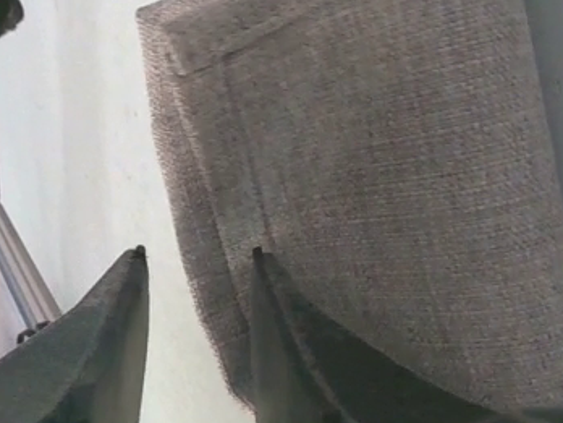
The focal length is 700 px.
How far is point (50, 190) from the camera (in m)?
0.47
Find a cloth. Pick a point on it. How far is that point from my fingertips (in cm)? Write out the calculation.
Where the fingertips would meet: pixel (197, 264), depth ≈ 14.9 cm
Cloth: pixel (348, 115), depth ≈ 13.5 cm
Forward = object depth - fingertip depth = 13.5 - 14.9 = -1.4 cm
Right of the fingertips ≈ 2.9 cm
Down from the fingertips ≈ -3.0 cm
Straight-line distance = √(forward² + right² + down²) = √((-1.4)² + 2.9² + (-3.0)²) = 4.4 cm
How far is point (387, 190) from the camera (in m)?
0.13
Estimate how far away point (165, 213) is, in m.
0.31
